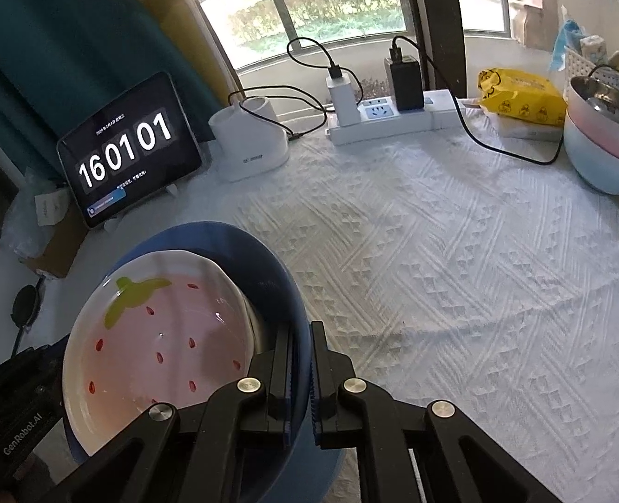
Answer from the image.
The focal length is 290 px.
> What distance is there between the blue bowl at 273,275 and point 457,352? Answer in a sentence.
Measured in 3D, the distance from the blue bowl at 273,275 to point 457,352 is 14.5 cm.
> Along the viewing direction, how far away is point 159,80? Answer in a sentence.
Looking through the camera, point 159,80 is about 33.4 cm away.
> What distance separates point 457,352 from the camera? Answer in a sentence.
Point 457,352 appears at a camera distance of 17.6 cm.
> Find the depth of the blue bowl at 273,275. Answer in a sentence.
Along the camera's viewing axis, the blue bowl at 273,275 is 12.7 cm out.
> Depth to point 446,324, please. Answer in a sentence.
From the viewpoint of this photo, point 446,324 is 19.1 cm away.
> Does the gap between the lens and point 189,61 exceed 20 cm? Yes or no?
Yes
